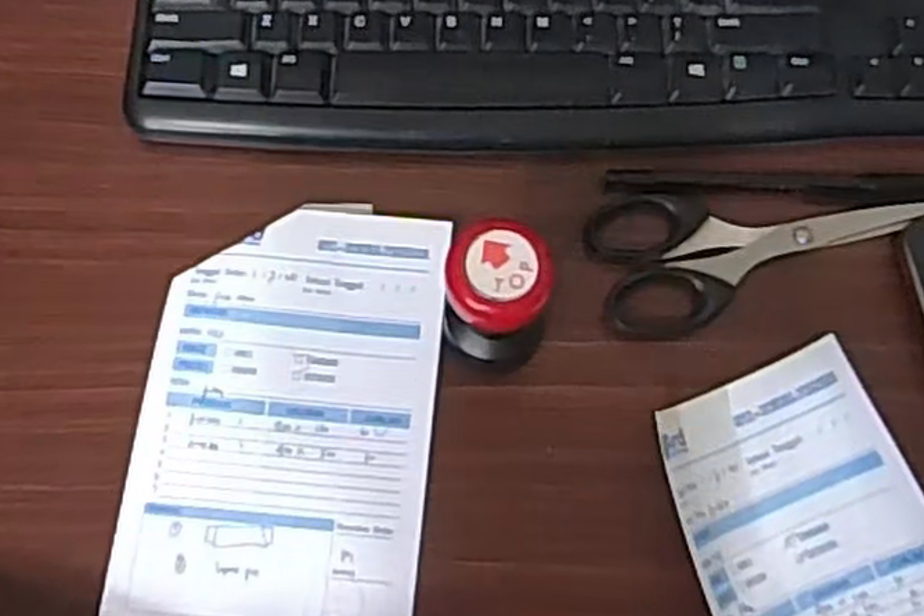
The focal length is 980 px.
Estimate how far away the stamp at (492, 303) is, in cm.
34.2
